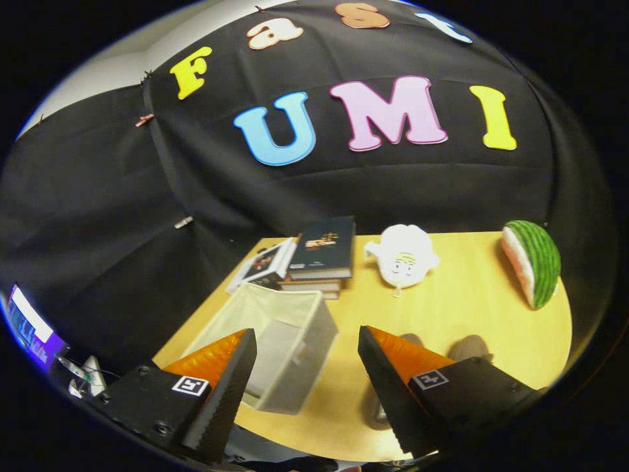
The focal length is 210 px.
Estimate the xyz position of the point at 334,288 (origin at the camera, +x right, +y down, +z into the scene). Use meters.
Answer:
(0.050, 0.149, 0.515)

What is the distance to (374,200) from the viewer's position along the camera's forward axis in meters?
0.785

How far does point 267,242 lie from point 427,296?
757 mm

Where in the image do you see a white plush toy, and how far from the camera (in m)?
(405, 255), 0.481 m

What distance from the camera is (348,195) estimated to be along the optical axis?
80.3cm

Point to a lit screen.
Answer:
(29, 324)

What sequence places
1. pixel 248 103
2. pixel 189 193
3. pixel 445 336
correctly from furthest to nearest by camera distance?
1. pixel 189 193
2. pixel 248 103
3. pixel 445 336

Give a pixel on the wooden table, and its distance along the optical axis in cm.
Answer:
[464, 308], 38.1 cm

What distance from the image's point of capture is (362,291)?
542 millimetres

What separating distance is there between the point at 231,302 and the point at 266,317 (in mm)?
110

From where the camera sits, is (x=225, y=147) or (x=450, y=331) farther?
(x=225, y=147)

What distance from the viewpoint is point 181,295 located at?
966 millimetres

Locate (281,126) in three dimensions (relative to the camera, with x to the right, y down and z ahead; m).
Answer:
(-0.119, -0.473, 0.702)

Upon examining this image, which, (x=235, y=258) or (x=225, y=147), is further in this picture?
(x=235, y=258)

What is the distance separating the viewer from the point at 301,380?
0.271 metres

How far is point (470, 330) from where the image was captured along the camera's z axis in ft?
1.057

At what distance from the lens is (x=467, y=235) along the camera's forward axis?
0.610 meters

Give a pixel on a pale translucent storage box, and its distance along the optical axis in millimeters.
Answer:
[293,347], 259 millimeters

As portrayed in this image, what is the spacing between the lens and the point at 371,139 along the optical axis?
64.7 cm

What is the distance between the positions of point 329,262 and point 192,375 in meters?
0.450

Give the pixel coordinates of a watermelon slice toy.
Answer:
(533, 262)

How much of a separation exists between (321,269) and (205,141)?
0.842m
